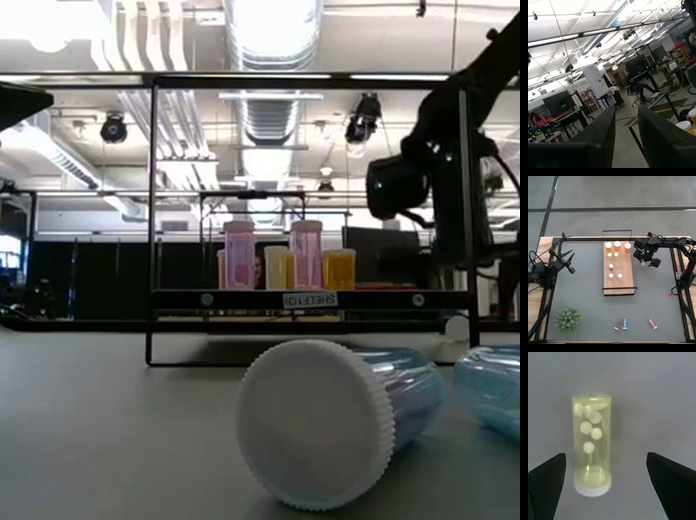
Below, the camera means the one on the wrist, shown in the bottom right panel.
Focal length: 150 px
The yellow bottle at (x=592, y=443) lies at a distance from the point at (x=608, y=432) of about 0.014m.
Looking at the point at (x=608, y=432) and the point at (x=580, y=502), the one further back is the point at (x=580, y=502).
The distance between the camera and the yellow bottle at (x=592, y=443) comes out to 0.100m.
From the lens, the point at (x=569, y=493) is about 0.133m away.
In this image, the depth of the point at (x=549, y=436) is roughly 0.108m.
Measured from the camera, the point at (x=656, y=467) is 0.101m away.
